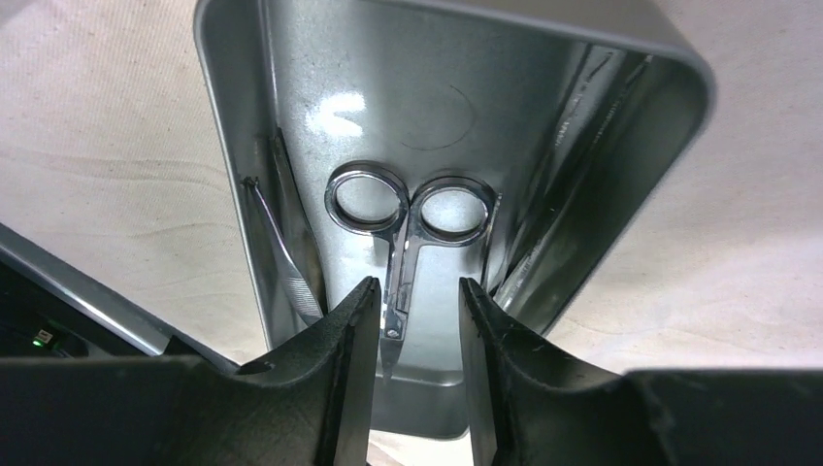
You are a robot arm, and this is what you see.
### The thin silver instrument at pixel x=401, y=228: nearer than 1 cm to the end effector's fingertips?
No

